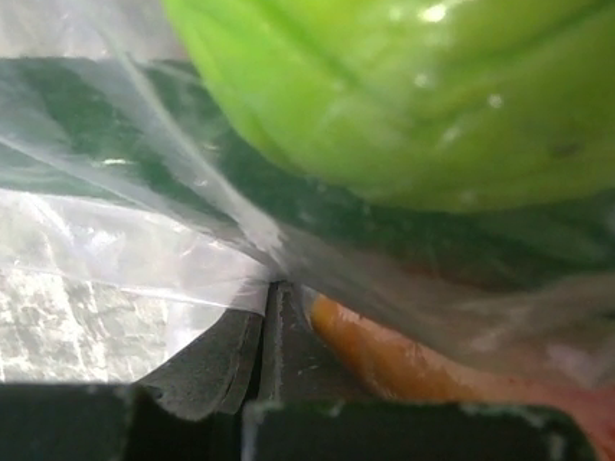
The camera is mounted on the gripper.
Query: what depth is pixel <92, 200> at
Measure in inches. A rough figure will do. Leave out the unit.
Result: 6
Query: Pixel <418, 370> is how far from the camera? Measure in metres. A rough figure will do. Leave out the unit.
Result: 0.15
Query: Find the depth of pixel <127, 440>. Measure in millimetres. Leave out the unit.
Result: 36
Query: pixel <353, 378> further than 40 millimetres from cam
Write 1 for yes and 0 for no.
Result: 1
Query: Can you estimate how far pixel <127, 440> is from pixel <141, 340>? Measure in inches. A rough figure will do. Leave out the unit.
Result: 6
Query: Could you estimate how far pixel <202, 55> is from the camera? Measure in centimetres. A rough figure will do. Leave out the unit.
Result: 12
